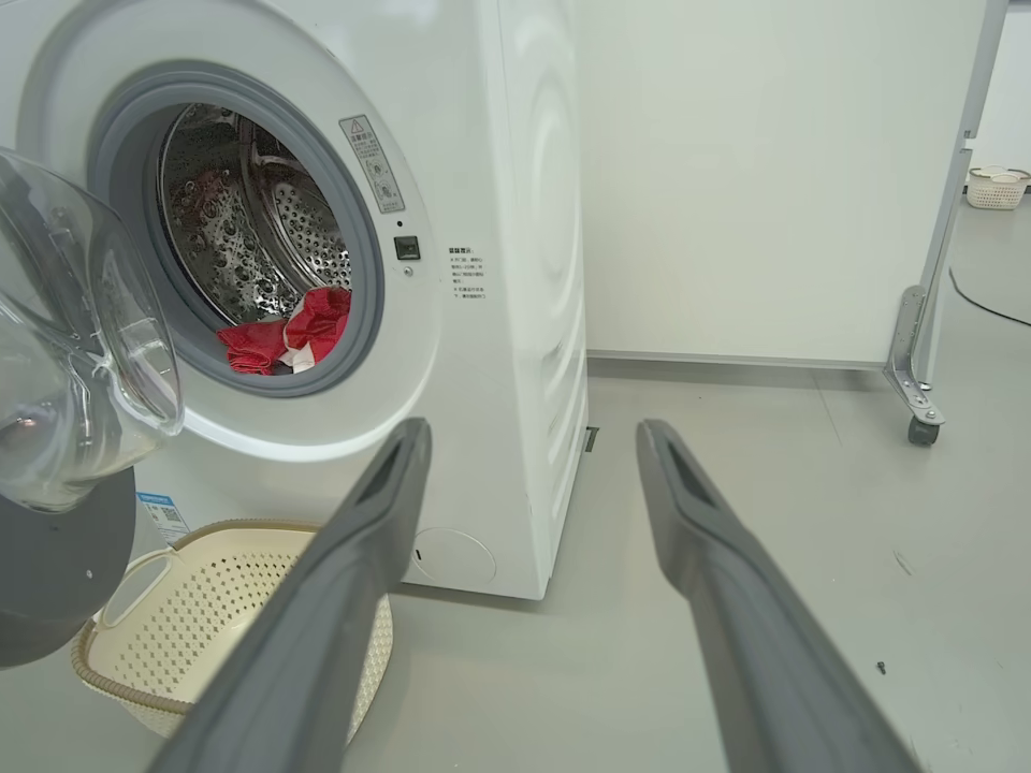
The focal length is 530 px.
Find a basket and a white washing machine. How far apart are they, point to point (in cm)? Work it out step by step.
Basket: at (151, 653), depth ≈ 58.3 cm
White washing machine: at (319, 143), depth ≈ 44.0 cm
Offset in the image plane ≈ 55.8 cm
Depth offset = 58.3 − 44.0 = 14.3 cm
Distance = √(offset in the image plane² + depth offset²) = √(55.8² + 14.3²) = 57.6 cm
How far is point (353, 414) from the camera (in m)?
0.59
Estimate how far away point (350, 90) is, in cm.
40.8
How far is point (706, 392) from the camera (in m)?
1.09
